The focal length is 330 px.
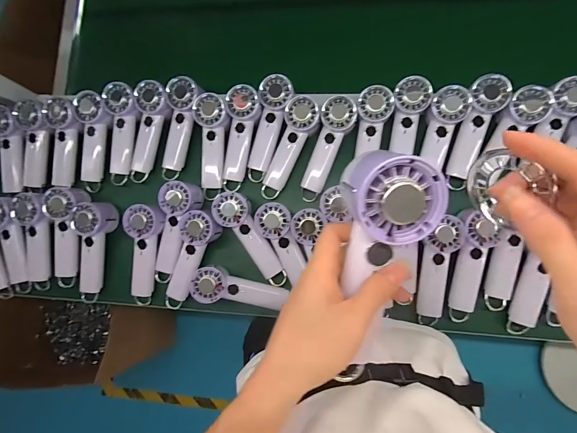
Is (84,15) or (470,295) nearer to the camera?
(470,295)

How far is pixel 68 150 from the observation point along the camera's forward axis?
0.690 m

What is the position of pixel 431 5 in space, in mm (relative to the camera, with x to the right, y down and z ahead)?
(456, -670, 1051)

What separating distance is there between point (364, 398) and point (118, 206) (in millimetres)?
602

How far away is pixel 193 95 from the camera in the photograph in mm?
630

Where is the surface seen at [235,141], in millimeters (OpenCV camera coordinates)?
(-103, -145, 639)

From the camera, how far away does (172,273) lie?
0.636 m

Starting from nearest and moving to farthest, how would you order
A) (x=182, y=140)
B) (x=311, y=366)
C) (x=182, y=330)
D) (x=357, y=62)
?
(x=311, y=366)
(x=182, y=140)
(x=357, y=62)
(x=182, y=330)

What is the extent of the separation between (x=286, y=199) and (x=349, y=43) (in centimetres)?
77.2

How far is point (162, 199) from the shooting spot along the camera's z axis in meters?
0.614

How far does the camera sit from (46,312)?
3.840ft

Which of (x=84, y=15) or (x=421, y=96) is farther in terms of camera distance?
(x=84, y=15)

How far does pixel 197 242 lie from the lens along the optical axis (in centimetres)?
60.6

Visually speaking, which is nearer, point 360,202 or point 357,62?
point 360,202

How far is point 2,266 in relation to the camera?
683mm

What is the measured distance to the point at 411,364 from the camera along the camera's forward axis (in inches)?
15.11

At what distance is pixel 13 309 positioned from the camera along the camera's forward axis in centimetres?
106.3

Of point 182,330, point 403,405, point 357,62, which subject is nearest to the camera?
point 403,405

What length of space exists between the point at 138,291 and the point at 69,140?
346mm

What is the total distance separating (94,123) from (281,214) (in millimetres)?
432

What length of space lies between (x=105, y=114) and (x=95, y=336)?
2.987 feet

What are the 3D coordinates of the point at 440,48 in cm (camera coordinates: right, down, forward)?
(51.0, -56.6, 111.2)

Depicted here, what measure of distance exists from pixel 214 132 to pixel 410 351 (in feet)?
1.637
